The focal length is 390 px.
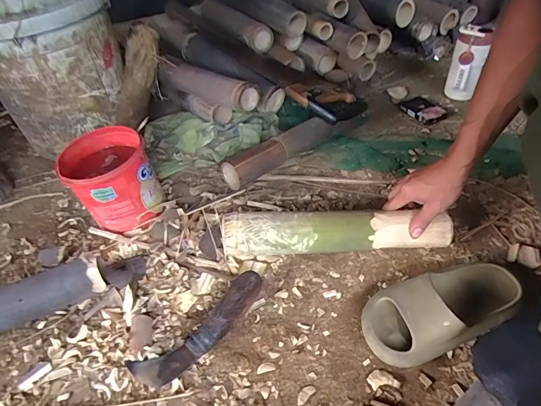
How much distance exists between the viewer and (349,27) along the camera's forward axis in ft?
3.215

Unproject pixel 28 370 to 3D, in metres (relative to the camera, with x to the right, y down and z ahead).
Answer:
(-0.338, 0.234, 0.540)

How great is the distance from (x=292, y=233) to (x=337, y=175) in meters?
0.242

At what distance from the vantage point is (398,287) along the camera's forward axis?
55.3cm

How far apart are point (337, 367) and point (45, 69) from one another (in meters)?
0.707

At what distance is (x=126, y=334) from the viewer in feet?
1.807

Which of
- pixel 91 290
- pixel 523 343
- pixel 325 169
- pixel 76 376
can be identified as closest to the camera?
pixel 523 343

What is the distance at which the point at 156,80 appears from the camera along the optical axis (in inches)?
35.47

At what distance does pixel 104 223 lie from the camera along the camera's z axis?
666 mm

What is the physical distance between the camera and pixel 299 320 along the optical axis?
56.7 cm

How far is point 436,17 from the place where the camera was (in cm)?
118.6

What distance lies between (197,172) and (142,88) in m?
0.208

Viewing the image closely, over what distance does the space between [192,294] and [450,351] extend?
0.382 meters

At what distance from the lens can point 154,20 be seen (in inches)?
53.97

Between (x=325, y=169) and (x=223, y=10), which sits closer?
(x=325, y=169)

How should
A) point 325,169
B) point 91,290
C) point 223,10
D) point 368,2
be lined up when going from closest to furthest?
point 91,290, point 325,169, point 223,10, point 368,2

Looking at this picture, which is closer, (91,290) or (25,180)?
(91,290)

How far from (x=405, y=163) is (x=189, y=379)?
22.37 inches

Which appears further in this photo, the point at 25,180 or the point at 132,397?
the point at 25,180

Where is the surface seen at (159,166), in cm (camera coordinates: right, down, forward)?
(-23.5, -7.6, 81.9)

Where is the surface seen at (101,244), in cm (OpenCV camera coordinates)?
(-30.0, 7.3, 69.0)

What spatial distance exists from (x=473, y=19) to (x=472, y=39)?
466 mm

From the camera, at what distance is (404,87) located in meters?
1.022
